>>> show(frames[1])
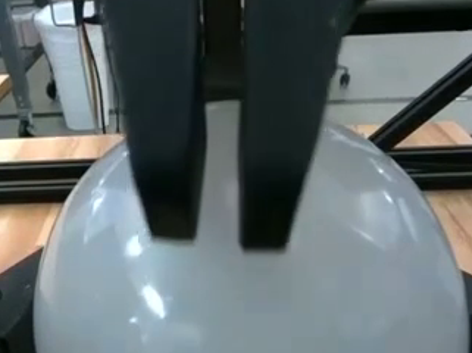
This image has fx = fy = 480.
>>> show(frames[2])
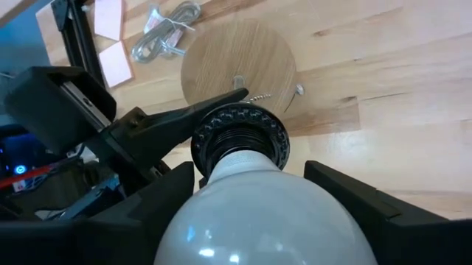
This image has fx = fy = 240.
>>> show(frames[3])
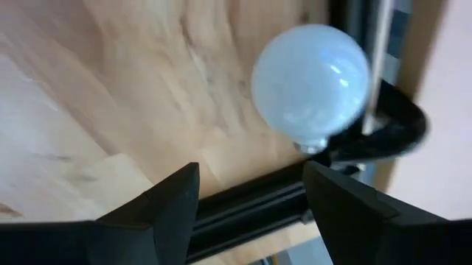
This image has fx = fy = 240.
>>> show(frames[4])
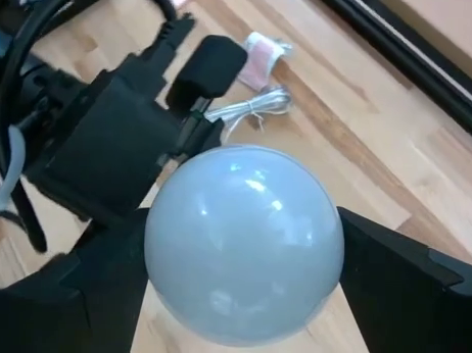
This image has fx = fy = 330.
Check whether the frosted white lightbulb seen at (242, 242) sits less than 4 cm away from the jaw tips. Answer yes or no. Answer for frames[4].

yes

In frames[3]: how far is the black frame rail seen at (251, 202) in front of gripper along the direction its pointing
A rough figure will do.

8 cm

